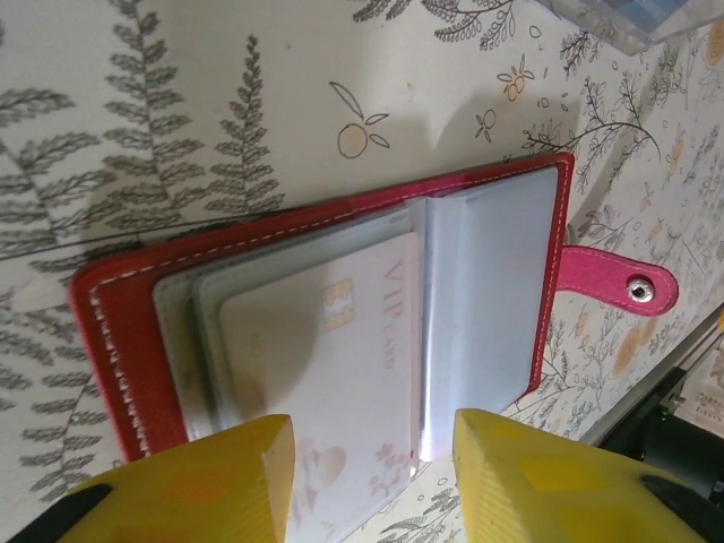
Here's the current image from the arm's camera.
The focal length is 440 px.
### Please determine how far apart the spot at pixel column 275, row 106 and the spot at pixel column 456, row 269 are. Report lengths in centimeters. No need to be exact. Digits only.
7

### How far away does the spot at pixel column 563, row 460 sit from the point where this was shot (centimeters)? No need to be exact. Digits only.
7

### what is distance of the spot at pixel column 134, row 85 to the camera
Report lengths in centimeters. No need to be exact. Digits only.
7

